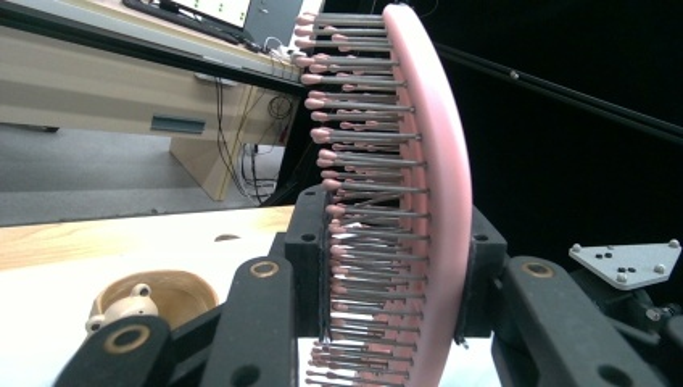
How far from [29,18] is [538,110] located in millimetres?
1319

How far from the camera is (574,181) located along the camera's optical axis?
3.341 feet

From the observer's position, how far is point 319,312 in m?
0.084

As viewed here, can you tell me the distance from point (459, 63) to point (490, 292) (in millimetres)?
1299

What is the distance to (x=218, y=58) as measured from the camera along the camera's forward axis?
4.554 feet

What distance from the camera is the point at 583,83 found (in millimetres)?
985

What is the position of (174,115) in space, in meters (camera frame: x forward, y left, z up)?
(1.414, 0.678, 0.318)

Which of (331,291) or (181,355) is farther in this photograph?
(331,291)

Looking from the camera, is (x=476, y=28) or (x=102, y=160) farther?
(x=102, y=160)

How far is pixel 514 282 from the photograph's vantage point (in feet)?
0.229

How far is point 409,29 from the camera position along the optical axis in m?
0.084

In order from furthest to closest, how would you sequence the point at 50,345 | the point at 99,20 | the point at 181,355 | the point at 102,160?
the point at 102,160 > the point at 99,20 > the point at 50,345 > the point at 181,355

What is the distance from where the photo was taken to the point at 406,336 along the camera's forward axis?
8.6cm

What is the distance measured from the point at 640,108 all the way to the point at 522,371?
1.151 meters

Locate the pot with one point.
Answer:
(152, 297)

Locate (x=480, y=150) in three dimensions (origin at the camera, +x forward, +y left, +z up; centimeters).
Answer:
(120.5, -48.0, 14.8)

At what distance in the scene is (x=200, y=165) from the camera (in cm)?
182.2

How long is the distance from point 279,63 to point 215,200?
2.422 feet
